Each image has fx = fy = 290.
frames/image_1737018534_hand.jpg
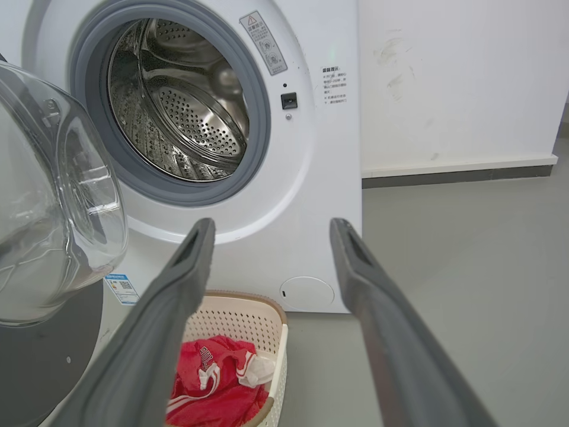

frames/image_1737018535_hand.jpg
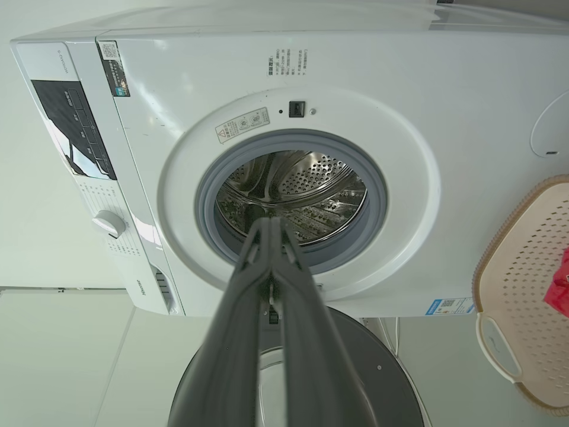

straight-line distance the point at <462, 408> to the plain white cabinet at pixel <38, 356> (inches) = 75
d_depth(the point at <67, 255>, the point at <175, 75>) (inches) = 45
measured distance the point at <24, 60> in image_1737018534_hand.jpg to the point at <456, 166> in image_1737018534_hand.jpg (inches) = 46
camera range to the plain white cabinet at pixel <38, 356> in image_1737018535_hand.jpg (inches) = 56
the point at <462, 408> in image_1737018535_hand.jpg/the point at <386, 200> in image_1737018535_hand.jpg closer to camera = point at <386, 200> in image_1737018535_hand.jpg
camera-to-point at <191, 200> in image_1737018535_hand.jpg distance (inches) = 20
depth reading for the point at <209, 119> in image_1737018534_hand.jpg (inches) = 33
